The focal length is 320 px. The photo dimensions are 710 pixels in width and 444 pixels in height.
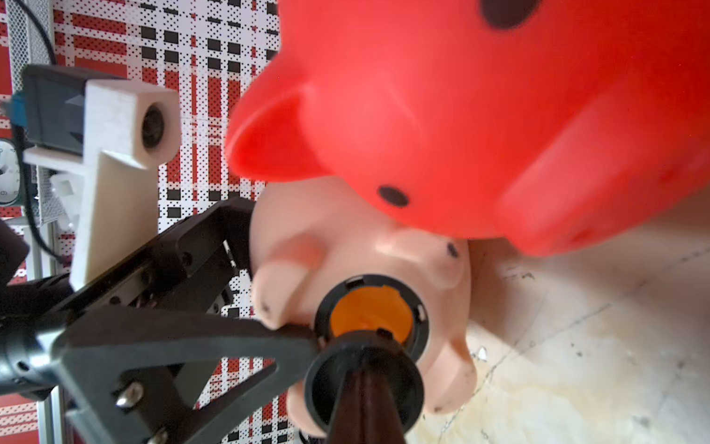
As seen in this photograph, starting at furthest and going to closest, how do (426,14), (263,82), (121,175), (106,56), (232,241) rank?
(106,56), (232,241), (121,175), (263,82), (426,14)

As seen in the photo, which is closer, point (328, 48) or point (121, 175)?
point (328, 48)

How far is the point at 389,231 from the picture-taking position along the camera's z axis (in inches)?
4.48

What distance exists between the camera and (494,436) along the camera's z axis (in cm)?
14.7

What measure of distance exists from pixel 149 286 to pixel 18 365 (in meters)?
0.07

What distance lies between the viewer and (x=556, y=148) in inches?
1.95

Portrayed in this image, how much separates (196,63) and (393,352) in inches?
25.88

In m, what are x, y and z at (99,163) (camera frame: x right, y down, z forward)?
(-0.106, -0.023, 0.131)

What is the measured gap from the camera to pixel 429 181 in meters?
0.06

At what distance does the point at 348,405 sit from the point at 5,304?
0.19 metres

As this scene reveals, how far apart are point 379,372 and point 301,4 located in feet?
0.28

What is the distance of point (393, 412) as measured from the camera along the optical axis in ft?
0.25

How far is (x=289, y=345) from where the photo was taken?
0.12 meters

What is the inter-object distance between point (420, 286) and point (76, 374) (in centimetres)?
11.5

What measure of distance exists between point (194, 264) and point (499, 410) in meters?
0.17

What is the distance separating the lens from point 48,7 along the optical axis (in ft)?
1.55

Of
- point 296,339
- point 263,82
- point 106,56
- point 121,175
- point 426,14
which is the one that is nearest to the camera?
point 426,14

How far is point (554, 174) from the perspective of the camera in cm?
5.1

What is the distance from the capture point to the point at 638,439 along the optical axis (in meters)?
0.09

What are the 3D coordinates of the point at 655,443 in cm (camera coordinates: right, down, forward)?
(8.7, 6.0, 9.0)

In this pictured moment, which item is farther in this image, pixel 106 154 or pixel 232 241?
pixel 232 241

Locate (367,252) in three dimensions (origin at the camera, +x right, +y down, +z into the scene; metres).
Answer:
(0.005, 0.010, 0.114)
